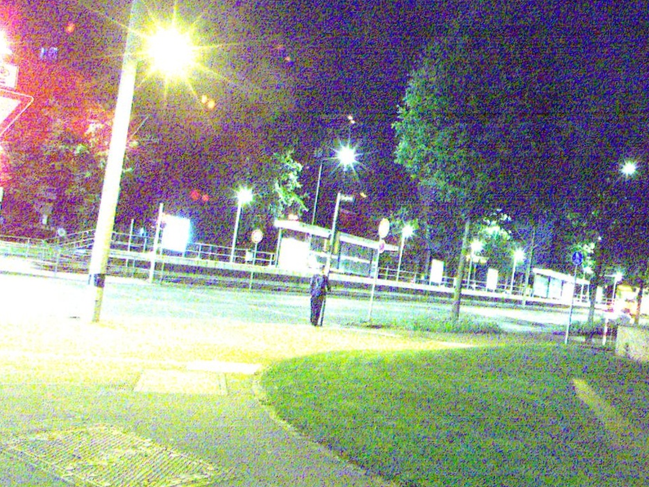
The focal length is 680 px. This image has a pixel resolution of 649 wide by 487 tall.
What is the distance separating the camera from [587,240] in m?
36.1

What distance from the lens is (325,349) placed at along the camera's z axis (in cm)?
1314

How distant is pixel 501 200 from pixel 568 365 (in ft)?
53.7

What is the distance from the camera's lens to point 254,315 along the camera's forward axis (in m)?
22.4

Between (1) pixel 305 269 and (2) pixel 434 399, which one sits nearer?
(2) pixel 434 399

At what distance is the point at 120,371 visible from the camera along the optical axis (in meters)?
8.73

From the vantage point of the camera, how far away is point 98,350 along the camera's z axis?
10462mm

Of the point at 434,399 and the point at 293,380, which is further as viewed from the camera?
the point at 293,380

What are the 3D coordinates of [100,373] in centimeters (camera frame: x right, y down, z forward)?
(-255, 146, 844)

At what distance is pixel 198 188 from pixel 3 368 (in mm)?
59295

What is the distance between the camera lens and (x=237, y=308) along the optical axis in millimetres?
23670

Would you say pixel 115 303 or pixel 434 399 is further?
pixel 115 303

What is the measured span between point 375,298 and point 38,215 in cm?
5167

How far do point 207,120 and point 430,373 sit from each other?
73.4 meters

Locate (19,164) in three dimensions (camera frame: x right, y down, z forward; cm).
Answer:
(-2091, -516, 5299)

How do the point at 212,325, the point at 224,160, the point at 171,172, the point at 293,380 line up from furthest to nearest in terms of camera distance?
the point at 171,172, the point at 224,160, the point at 212,325, the point at 293,380

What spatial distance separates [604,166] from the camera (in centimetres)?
3488

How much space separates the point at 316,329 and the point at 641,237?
24362 millimetres

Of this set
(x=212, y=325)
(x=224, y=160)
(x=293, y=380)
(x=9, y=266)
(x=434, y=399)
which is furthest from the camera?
(x=224, y=160)

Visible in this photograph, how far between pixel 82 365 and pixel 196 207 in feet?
196

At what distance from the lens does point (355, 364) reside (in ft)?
31.1

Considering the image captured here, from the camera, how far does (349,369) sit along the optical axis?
9.08 meters

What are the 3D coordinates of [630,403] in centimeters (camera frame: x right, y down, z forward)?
(284, 143, 597)
